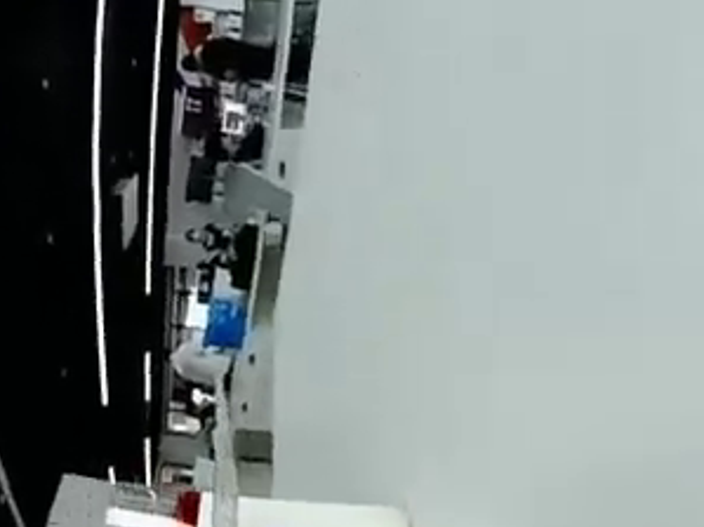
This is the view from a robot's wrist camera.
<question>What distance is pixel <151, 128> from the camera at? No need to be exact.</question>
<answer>533 cm.</answer>
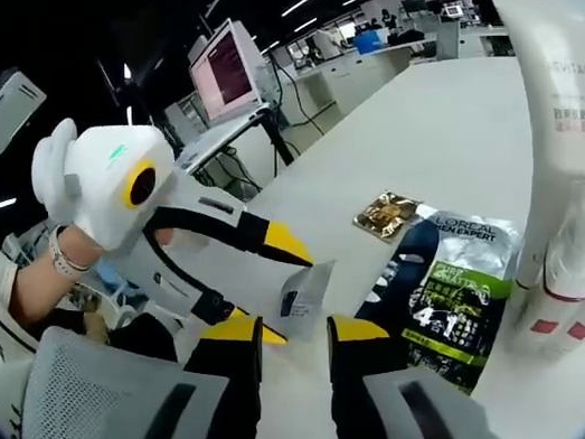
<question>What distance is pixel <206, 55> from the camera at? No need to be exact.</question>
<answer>52 cm.</answer>
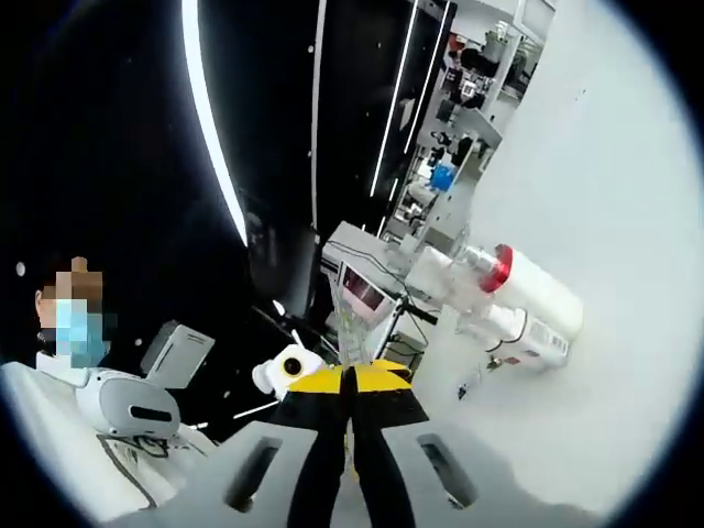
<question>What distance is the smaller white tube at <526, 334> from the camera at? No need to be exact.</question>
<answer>14 cm.</answer>
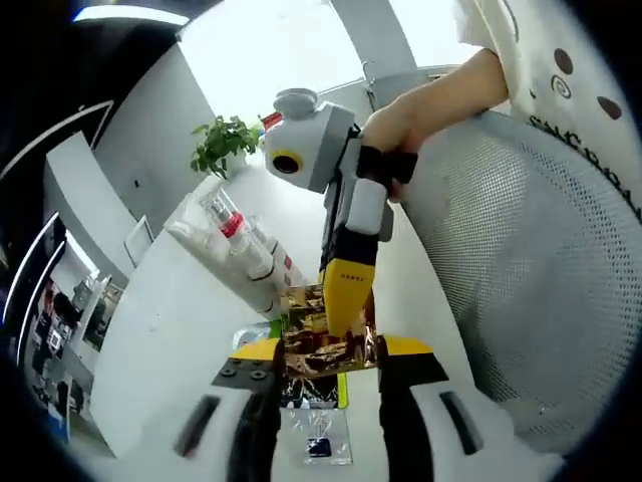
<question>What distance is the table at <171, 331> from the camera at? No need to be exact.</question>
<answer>32 cm.</answer>
